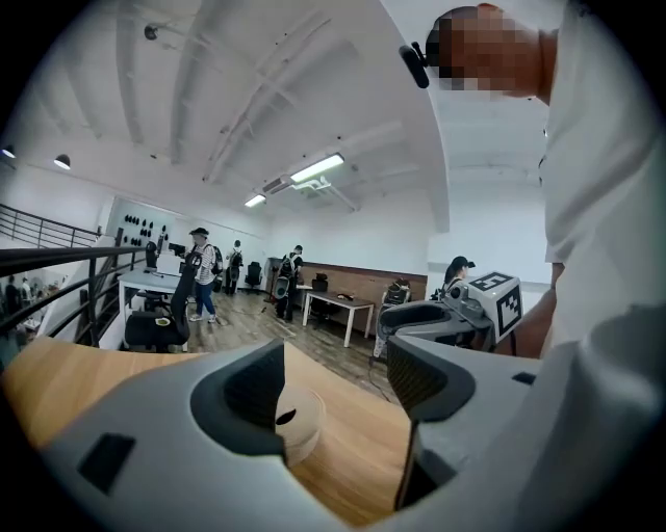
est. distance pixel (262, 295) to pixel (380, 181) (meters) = 4.88
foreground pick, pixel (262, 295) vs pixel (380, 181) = pixel (380, 181)
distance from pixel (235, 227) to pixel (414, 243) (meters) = 5.42
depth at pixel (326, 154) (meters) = 2.61
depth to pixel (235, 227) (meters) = 4.84
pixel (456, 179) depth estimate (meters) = 2.21
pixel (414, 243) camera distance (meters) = 2.78
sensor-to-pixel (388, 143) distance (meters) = 2.06
